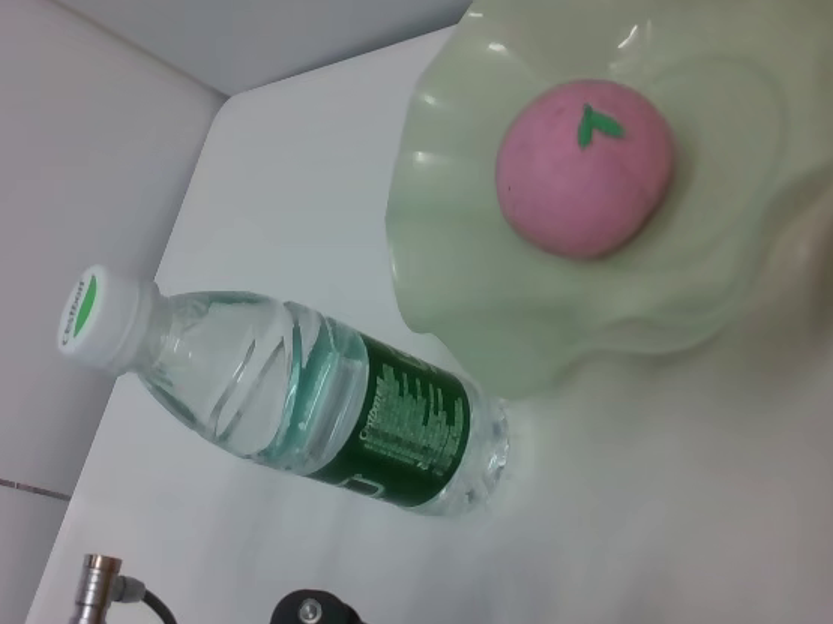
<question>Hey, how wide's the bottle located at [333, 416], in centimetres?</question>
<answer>I'd put it at 5.8 centimetres.</answer>
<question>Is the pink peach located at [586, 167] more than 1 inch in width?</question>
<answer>yes</answer>
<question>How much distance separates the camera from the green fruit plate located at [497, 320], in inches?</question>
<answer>Looks like 13.9 inches.</answer>
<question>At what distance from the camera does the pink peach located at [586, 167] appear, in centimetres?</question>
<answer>Roughly 32.6 centimetres.</answer>
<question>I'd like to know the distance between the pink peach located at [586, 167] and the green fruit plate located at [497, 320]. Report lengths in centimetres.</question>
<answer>I get 6.7 centimetres.</answer>
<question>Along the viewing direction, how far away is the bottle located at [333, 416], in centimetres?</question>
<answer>The depth is 31.9 centimetres.</answer>
